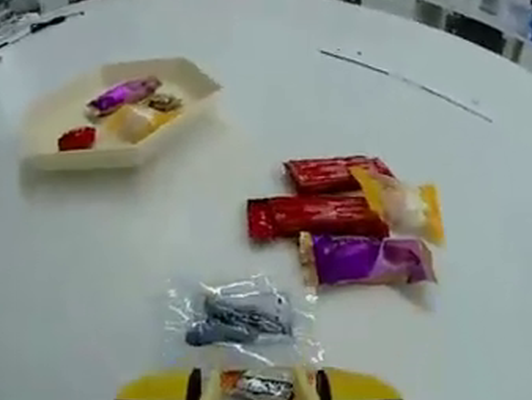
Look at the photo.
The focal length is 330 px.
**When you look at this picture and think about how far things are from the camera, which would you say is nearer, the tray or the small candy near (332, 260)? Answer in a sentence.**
The small candy is in front.

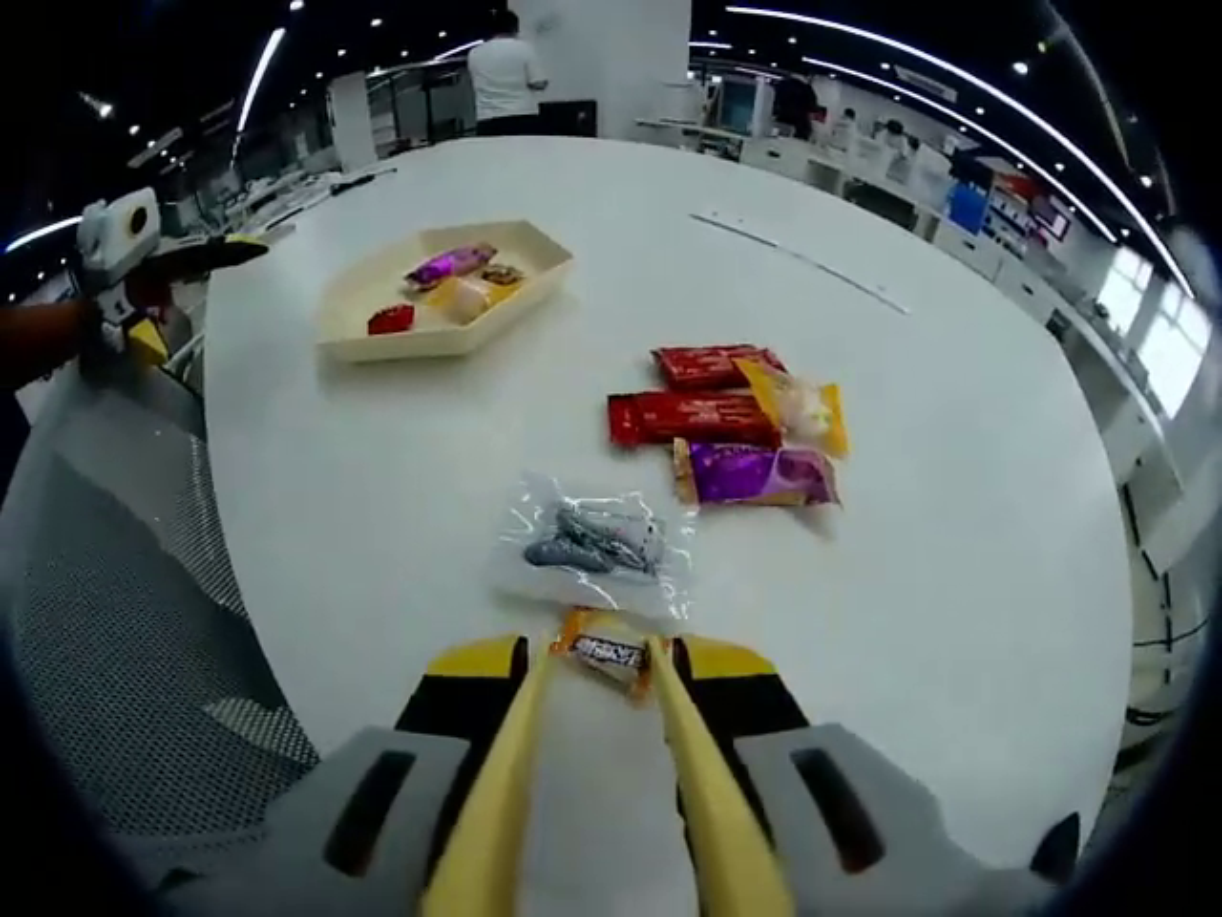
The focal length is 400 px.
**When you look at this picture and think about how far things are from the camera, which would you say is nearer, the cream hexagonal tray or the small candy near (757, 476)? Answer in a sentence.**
The small candy is in front.

